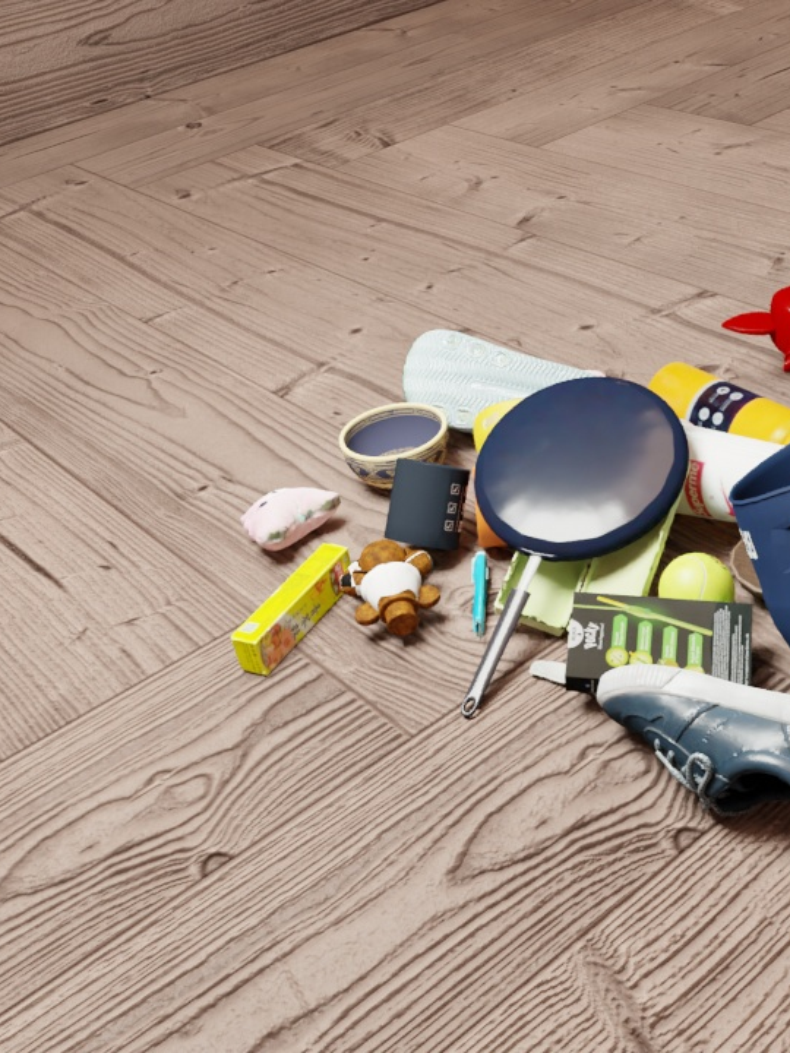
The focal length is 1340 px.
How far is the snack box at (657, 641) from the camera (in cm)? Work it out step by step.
Opposite edges: (566, 640), (750, 650)
Actual span parallel to the image plane: about 15.0 cm
Span in the image = sqrt((750 - 566)^2 + (650 - 640)^2) = 184 px
Depth = focal length * actual span / span in the image = 1340 * 15.0 / 184 = 109.2 cm
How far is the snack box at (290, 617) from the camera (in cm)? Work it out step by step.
Opposite edges: (347, 550), (240, 665)
Actual span parallel to the image plane: about 14.3 cm
Span in the image = sqrt((347 - 240)^2 + (665 - 550)^2) = 157 px
Depth = focal length * actual span / span in the image = 1340 * 14.3 / 157 = 122.1 cm
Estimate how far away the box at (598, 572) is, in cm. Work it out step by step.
Opposite edges: (495, 606), (665, 543)
Actual span parallel to the image plane: about 16.2 cm
Span in the image = sqrt((665 - 495)^2 + (606 - 543)^2) = 181 px
Depth = focal length * actual span / span in the image = 1340 * 16.2 / 181 = 119.9 cm
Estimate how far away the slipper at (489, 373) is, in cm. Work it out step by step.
Opposite edges: (434, 329), (598, 375)
Actual span parallel to the image plane: about 18.5 cm
Span in the image = sqrt((598 - 434)^2 + (375 - 329)^2) = 170 px
Depth = focal length * actual span / span in the image = 1340 * 18.5 / 170 = 145.8 cm
